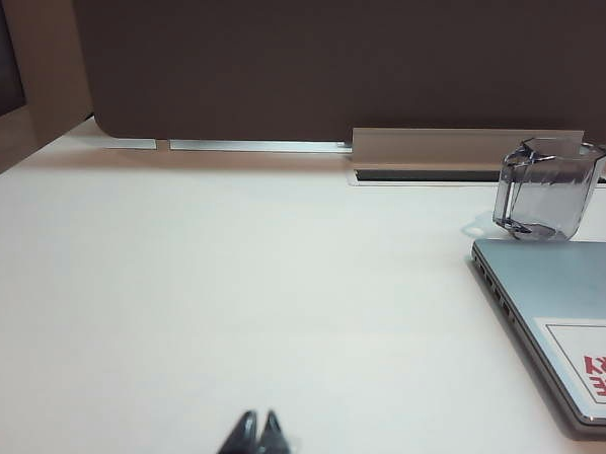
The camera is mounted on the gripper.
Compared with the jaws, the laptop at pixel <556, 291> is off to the right.
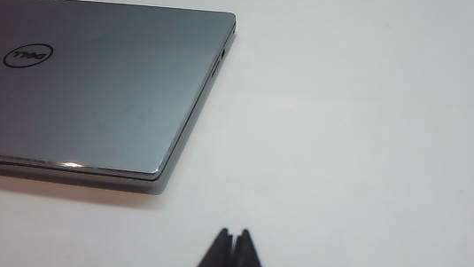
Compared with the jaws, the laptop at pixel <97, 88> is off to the left.
